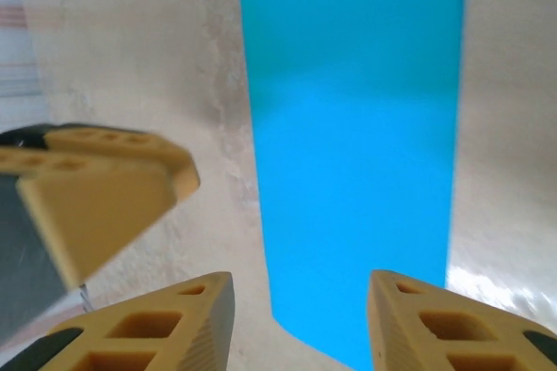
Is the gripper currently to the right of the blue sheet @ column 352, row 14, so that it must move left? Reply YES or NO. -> NO
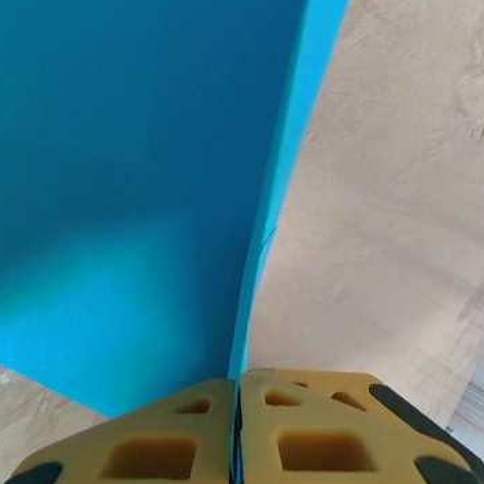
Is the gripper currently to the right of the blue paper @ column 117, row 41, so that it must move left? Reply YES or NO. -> YES
